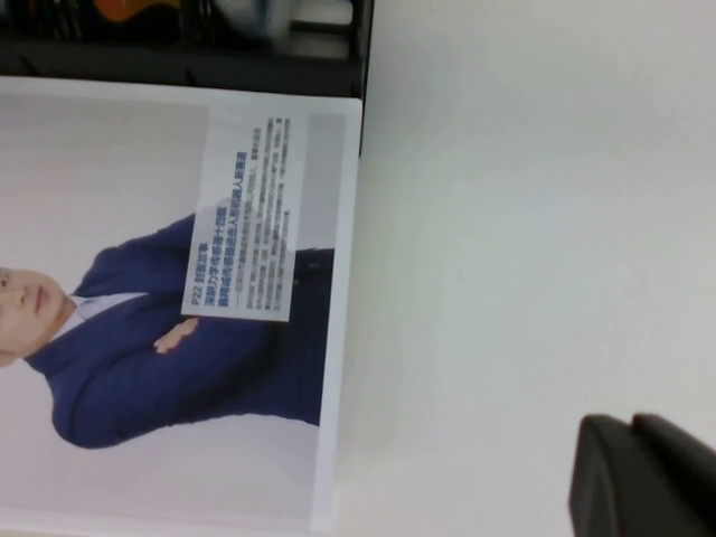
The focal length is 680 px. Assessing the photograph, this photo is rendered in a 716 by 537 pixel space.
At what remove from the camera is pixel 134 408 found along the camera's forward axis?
305mm

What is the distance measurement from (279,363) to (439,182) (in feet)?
0.530

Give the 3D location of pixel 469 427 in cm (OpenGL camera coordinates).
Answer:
(6.1, -7.8, -36.6)

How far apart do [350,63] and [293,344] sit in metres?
0.136

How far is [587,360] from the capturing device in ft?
1.240

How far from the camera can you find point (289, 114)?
0.347 m

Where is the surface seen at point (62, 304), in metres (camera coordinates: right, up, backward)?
(-0.138, -0.010, -0.320)

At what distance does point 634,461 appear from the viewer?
9.7 centimetres

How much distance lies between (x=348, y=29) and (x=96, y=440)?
9.79 inches

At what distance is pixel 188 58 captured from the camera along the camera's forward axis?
32.7cm

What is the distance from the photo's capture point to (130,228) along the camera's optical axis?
332 mm

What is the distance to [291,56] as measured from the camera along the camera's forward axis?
1.066ft

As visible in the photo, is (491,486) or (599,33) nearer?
(491,486)

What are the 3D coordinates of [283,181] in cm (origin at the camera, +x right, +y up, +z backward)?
(-3.6, 5.1, -33.8)

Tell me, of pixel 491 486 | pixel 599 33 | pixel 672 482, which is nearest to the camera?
pixel 672 482

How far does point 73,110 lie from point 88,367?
0.439ft

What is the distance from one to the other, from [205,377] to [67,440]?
0.211ft

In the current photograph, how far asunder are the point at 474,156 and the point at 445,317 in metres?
0.104

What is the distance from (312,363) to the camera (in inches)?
12.29

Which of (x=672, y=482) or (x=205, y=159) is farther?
(x=205, y=159)

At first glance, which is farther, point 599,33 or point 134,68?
point 599,33

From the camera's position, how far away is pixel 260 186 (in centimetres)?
33.8

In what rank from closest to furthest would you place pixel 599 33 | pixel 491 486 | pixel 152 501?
pixel 152 501 < pixel 491 486 < pixel 599 33
